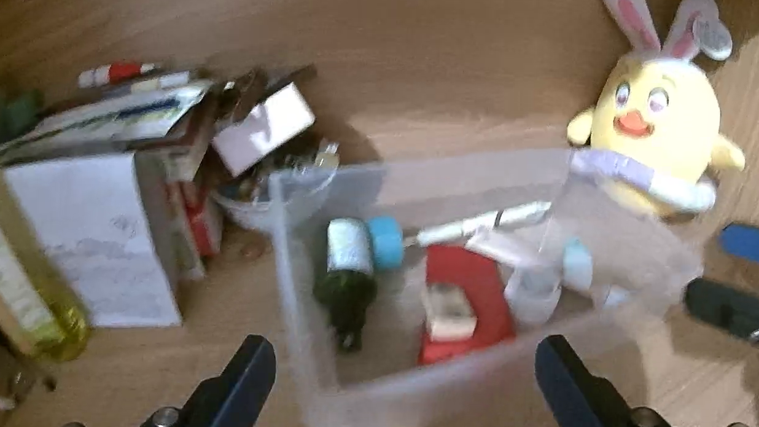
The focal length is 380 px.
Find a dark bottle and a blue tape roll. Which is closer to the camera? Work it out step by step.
Dark bottle: pixel (346, 289), depth ≈ 22.4 cm
Blue tape roll: pixel (383, 228), depth ≈ 25.9 cm
Comparison: 22.4 < 25.9
Closer to the camera: dark bottle
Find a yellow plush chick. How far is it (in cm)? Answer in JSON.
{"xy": [656, 112], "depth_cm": 29.1}
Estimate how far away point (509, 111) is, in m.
0.387
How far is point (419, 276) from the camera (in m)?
0.281
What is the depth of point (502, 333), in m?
0.215
